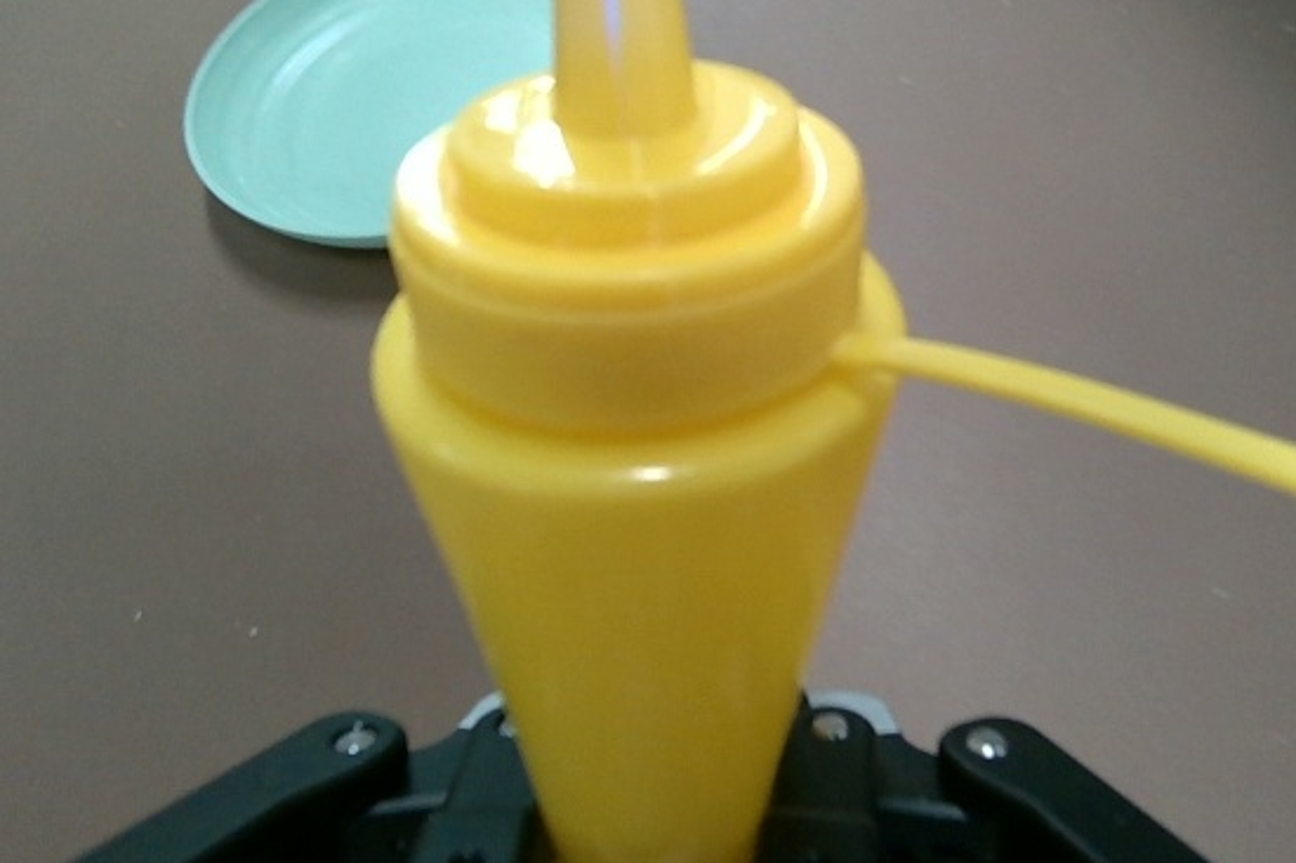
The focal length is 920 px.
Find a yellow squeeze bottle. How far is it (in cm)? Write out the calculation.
Location: (630, 430)
Endpoints: (401, 295), (830, 353)
Span in pixels = sqrt((830 - 401)^2 + (353 - 295)^2) = 433 px
Actual span: about 3.2 cm
Depth = focal length * actual span / span in pixels = 920 * 3.2 / 433 = 6.8 cm
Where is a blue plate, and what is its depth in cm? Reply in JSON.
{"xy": [368, 45], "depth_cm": 42.4}
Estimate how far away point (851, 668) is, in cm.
26.0
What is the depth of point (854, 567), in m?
0.276
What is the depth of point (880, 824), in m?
0.095
